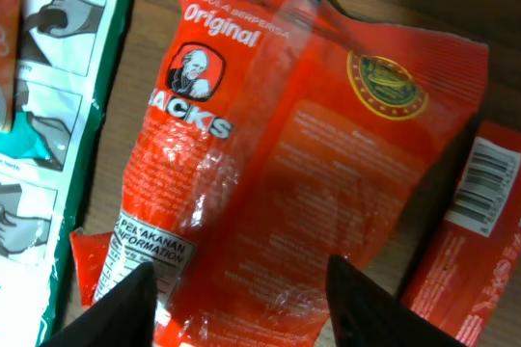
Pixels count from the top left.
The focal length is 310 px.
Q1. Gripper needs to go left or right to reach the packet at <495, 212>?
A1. right

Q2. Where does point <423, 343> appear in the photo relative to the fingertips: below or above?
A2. below

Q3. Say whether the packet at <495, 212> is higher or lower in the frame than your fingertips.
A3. higher

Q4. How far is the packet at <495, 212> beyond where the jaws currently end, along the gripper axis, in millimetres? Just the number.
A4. 22

